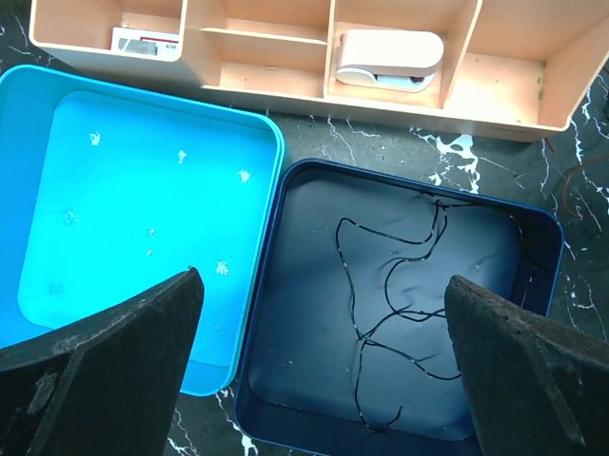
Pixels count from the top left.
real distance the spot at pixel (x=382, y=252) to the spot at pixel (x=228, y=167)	0.13 m
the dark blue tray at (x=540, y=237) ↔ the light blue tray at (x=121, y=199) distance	0.31 m
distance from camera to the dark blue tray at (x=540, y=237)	0.27 m
